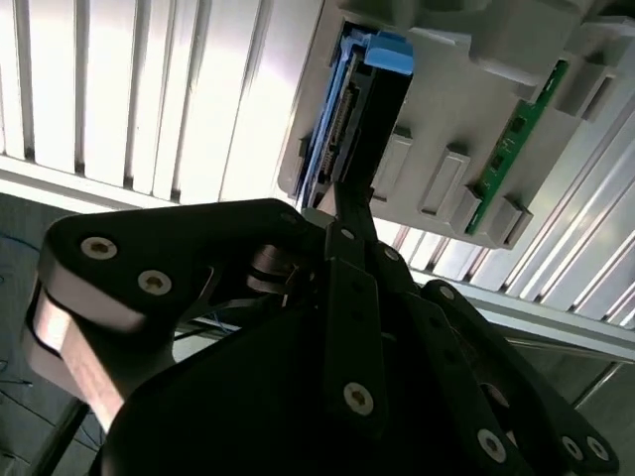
Q1. Depth of point (503, 304) from the viewer?
A) 21.9 centimetres
B) 39.0 centimetres
C) 69.3 centimetres
A1. B

Q2. Which one's nearer, the disk @ (337, 109) or the grey fixture tray @ (466, 99)?
A) the disk
B) the grey fixture tray
A2. A

Q3. Quick one: depth of point (34, 355)?
A) 8.5 centimetres
B) 14.7 centimetres
A3. A

Q4. Looking from the camera, how much further away is point (24, 371) than point (381, 368)?
A) 155.5 centimetres
B) 281.9 centimetres
C) 510.9 centimetres
D) 926.2 centimetres
A4. A

Q5. Report the depth value at point (461, 407).
A) 4.6 centimetres
B) 11.5 centimetres
C) 7.2 centimetres
A5. C

Q6. Please verify whether the lens is less than 20 centimetres from point (55, 196).
A) No
B) Yes
A6. A

Q7. Could you estimate how far point (581, 254) is from the camera?
A) 56.7 centimetres
B) 35.7 centimetres
A7. B

Q8. What's the straight distance from the grey fixture tray @ (466, 99) over to point (581, 254)?
A) 3.7 centimetres
B) 6.4 centimetres
C) 11.1 centimetres
D) 19.2 centimetres
A8. D

